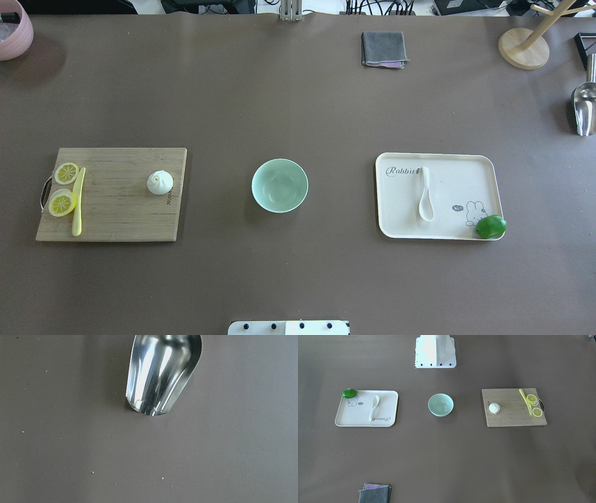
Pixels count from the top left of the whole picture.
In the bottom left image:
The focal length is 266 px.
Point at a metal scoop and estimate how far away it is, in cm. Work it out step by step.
Position in the image: (163, 362)
Opposite edges: (134, 338), (201, 351)
Span in the image = √((201 − 134)² + (351 − 338)²) = 68 px
Real span ≈ 9.6 cm
Depth = focal length × real span ÷ span in the image = 266 × 9.6 ÷ 68 = 37.6 cm
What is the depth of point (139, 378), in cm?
38.7
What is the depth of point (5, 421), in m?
0.390
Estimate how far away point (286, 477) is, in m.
0.407
